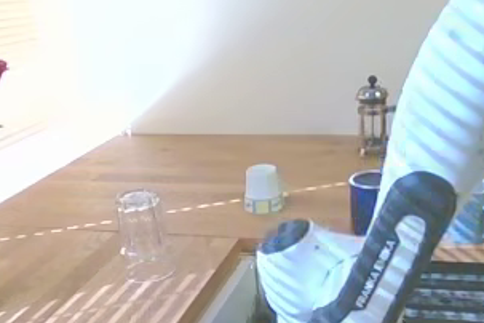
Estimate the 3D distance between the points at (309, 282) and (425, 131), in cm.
23.6
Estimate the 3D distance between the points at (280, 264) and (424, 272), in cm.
17.9
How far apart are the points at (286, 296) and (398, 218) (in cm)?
19.9
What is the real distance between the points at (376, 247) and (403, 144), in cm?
10.2
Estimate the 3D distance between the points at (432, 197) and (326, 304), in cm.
17.5
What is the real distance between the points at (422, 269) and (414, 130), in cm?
13.3
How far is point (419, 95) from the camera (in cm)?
59.3
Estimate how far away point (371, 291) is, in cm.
62.2
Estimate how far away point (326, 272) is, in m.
0.740
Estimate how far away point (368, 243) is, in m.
0.734
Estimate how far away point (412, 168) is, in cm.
58.6
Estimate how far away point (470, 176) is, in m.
0.580
